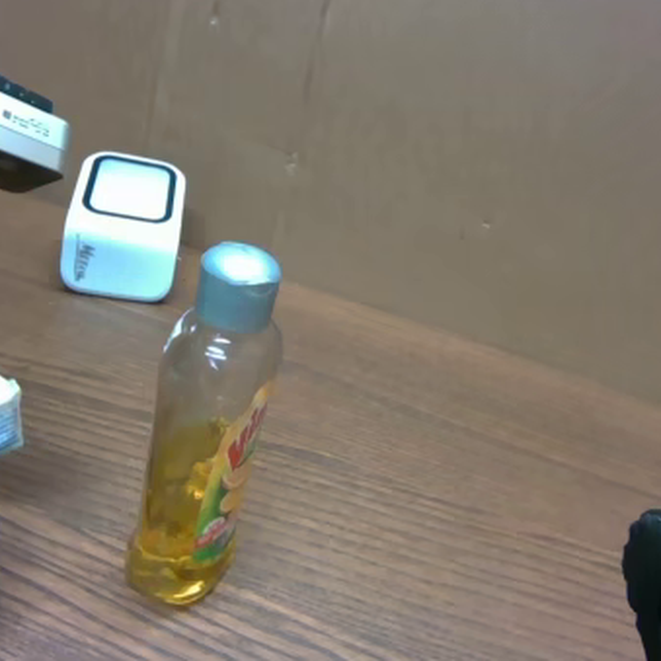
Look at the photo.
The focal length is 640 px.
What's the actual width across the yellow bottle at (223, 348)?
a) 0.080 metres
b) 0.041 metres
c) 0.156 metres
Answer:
b) 0.041 metres
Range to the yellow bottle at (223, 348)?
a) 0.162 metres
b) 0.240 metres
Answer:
b) 0.240 metres
